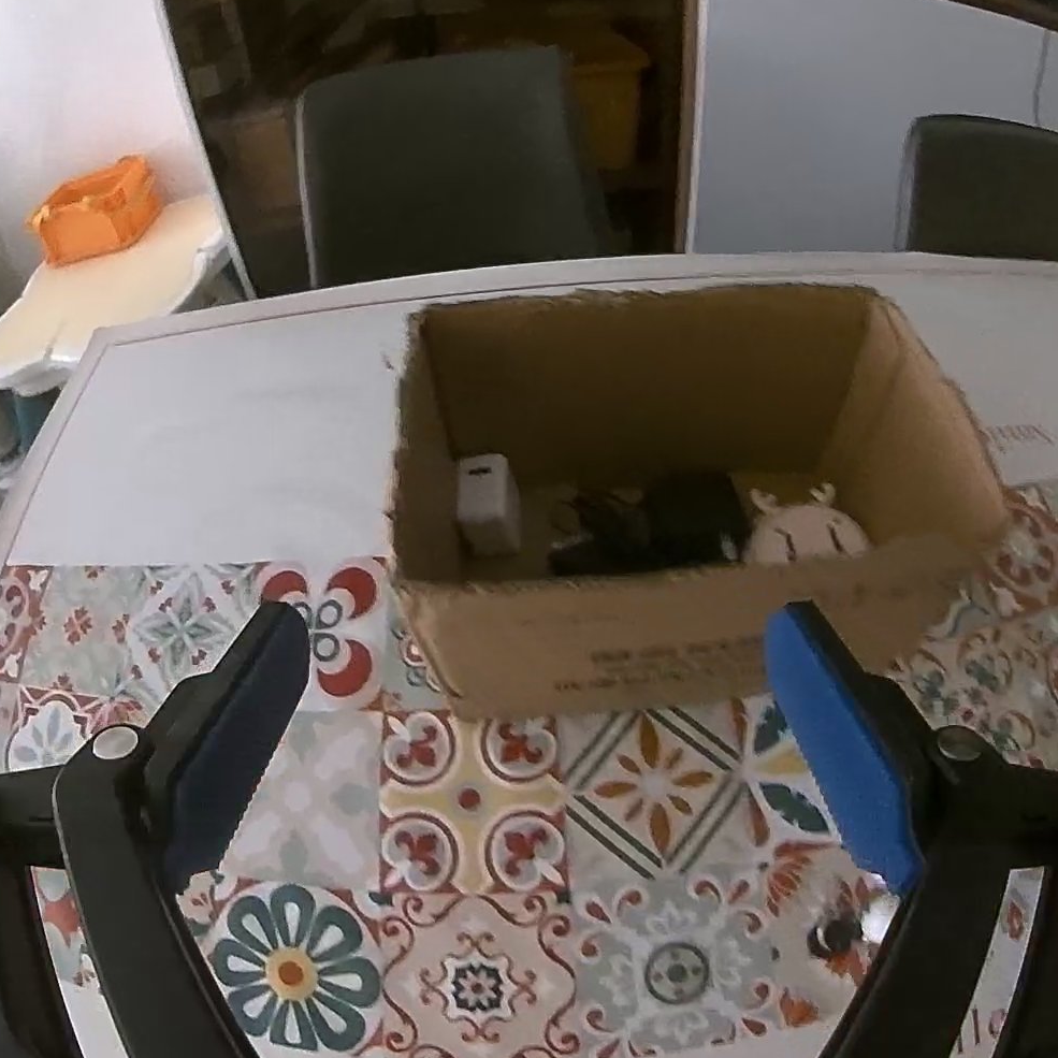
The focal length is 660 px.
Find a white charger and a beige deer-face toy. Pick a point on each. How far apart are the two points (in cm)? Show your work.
White charger: at (487, 498), depth: about 34.1 cm
Beige deer-face toy: at (803, 536), depth: about 31.7 cm
Offset across the image: about 16.4 cm
Depth offset = 34.1 - 31.7 = 2.4 cm
Distance = sqrt(offset across the image^2 + depth offset^2) = sqrt(16.4^2 + 2.4^2) = 16.6 cm
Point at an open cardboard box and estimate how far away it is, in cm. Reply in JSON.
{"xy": [653, 649], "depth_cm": 24.1}
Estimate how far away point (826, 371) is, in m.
0.330
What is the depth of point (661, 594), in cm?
20.5
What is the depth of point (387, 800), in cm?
28.4
